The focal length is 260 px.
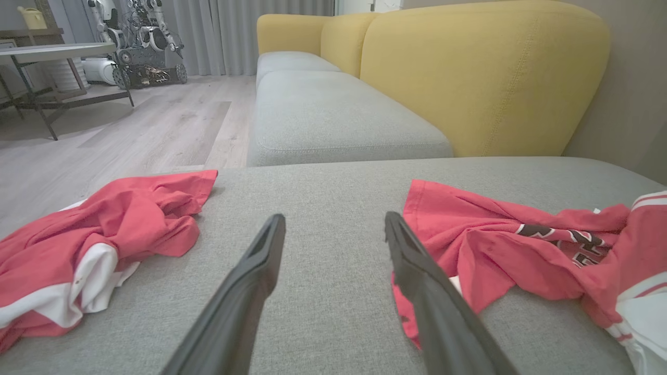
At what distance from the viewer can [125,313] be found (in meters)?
0.210

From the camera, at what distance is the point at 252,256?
82 mm

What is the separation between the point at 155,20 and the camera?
2.518 m

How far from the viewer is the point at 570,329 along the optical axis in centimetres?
21.1

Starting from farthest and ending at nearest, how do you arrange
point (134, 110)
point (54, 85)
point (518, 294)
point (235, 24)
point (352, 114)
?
1. point (235, 24)
2. point (54, 85)
3. point (134, 110)
4. point (352, 114)
5. point (518, 294)

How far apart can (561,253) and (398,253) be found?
0.224 meters

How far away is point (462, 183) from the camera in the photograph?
40.2 cm

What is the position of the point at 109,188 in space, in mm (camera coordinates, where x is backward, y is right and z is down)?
(-328, -296, -13)

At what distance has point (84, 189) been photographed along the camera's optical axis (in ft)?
3.275

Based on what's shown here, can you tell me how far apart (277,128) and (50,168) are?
127.4 centimetres

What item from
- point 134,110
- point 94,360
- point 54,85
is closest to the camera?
point 94,360

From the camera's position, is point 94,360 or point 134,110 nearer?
point 94,360

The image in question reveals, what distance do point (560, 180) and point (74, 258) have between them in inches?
26.26

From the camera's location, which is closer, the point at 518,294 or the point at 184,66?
the point at 518,294

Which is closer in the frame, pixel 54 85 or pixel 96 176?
pixel 96 176

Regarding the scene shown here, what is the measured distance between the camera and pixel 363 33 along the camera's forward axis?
4.835ft

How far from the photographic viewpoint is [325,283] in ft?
0.783

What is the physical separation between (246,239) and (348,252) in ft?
0.372

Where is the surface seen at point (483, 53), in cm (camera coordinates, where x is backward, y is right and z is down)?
(-63.7, 38.6, -37.1)

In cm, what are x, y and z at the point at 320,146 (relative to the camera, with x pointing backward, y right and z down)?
(-62.2, -3.2, -12.8)

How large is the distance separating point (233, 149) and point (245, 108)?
0.855m

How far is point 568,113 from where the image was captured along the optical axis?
0.636 meters

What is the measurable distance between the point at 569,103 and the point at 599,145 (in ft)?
0.532
